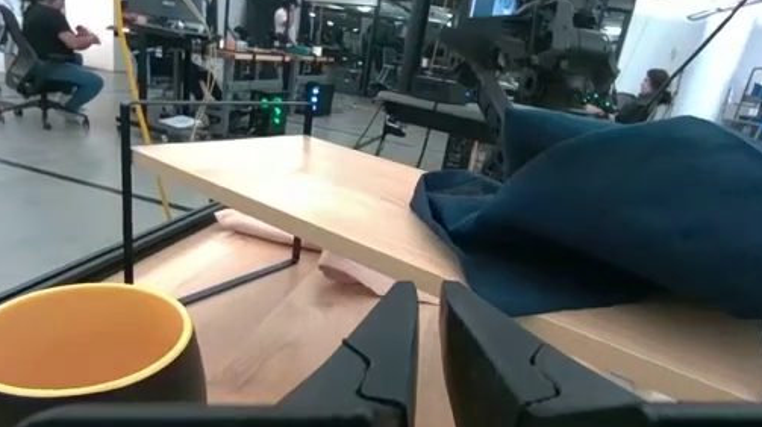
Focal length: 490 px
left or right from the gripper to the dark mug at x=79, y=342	Left
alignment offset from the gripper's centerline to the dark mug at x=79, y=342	0.161 meters left, then 0.084 meters down
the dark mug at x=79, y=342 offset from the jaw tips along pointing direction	0.109 meters
